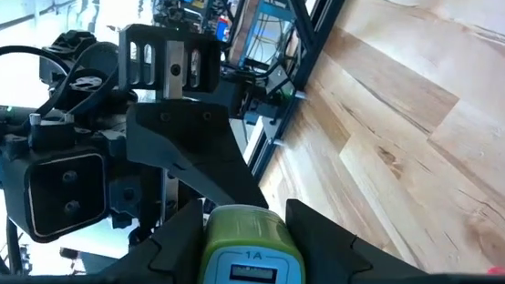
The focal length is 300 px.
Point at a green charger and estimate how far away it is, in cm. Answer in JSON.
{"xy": [247, 262], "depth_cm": 7.3}
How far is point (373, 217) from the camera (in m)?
0.313
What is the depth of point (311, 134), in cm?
48.4
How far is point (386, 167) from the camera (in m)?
0.307
